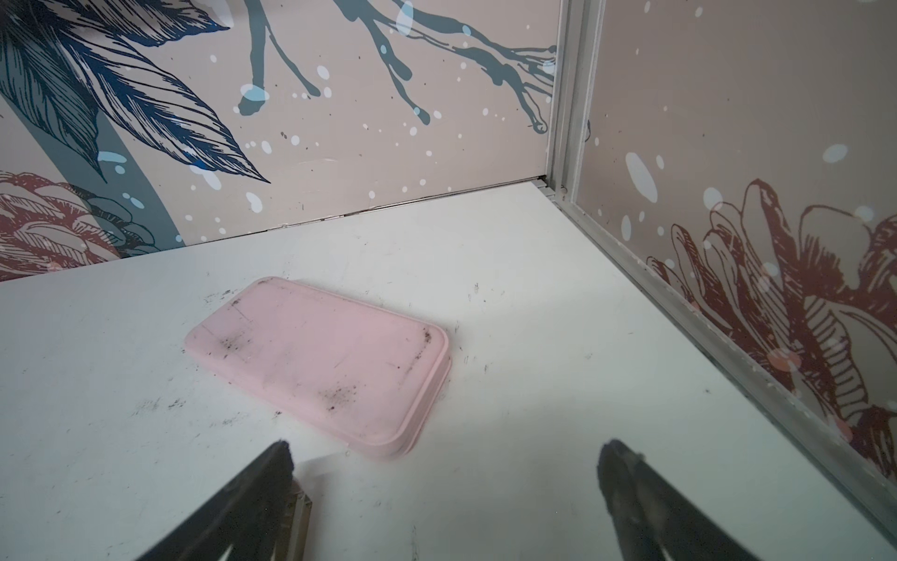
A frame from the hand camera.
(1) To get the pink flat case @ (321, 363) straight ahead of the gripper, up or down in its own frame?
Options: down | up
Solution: down
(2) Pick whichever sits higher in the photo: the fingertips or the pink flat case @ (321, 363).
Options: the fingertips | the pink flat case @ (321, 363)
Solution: the pink flat case @ (321, 363)
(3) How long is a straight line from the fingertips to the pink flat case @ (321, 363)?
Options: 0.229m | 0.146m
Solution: 0.146m
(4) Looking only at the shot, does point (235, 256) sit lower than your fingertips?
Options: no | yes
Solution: no
